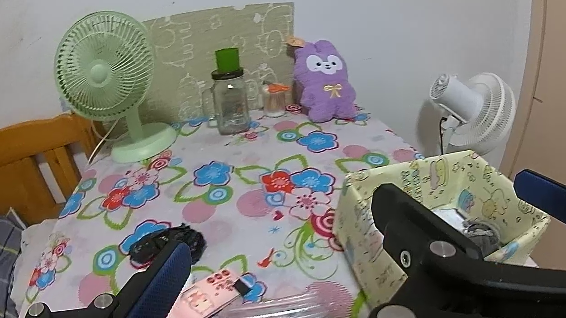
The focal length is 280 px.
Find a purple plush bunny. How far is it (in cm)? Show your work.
Location: (324, 83)
Edge pixels: (301, 87), (347, 76)
Apparent span = √((347 − 301)² + (87 − 76)²) = 47 px
Real span ≈ 11.4 cm
Depth = focal length × real span ÷ apparent span = 280 × 11.4 ÷ 47 = 67.9 cm
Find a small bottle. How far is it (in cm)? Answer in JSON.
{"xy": [274, 100], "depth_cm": 65.8}
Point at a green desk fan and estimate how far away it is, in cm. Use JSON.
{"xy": [105, 73], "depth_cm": 37.5}
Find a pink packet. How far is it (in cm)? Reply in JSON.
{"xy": [211, 293], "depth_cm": 25.3}
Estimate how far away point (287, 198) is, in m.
0.41
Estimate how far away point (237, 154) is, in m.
0.53
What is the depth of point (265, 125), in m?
0.64
